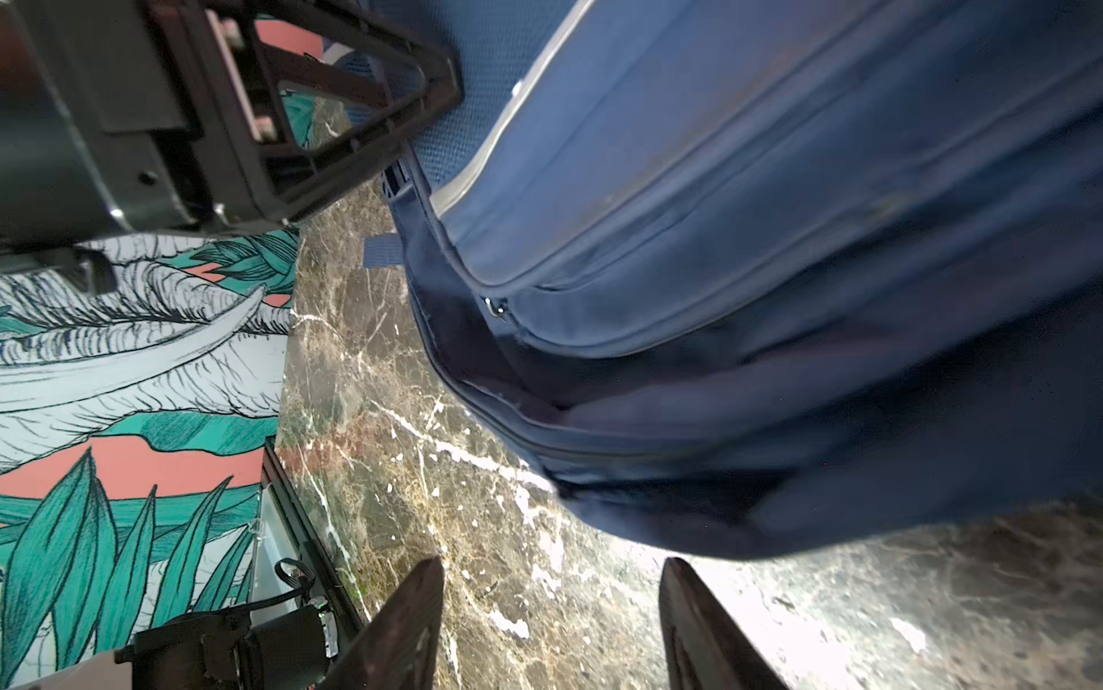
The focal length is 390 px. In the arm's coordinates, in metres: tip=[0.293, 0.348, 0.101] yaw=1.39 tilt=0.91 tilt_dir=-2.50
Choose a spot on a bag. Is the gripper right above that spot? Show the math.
Bag: pixel (752, 233)
Spot straight below the gripper: (686, 505)
Error right in the picture: about 0.042 m
Error up in the picture: about 0.080 m
Picture right, in the arm's axes = (cos(yaw), sin(yaw)) = (cos(1.39), sin(1.39)) = (0.180, 0.984)
Picture up, in the arm's axes = (-sin(yaw), cos(yaw)) = (-0.984, 0.180)
Move = error right * picture right + error up * picture up = 0.042 * (0.180, 0.984) + 0.080 * (-0.984, 0.180) = (-0.071, 0.056) m
Goal = tip + move = (0.293, 0.348) + (-0.071, 0.056) = (0.222, 0.404) m
Distance to move = sqrt((-0.071)^2 + 0.056^2) = 0.090 m
Lined up (within 0.02 m)? 0.090 >= 0.02, so no
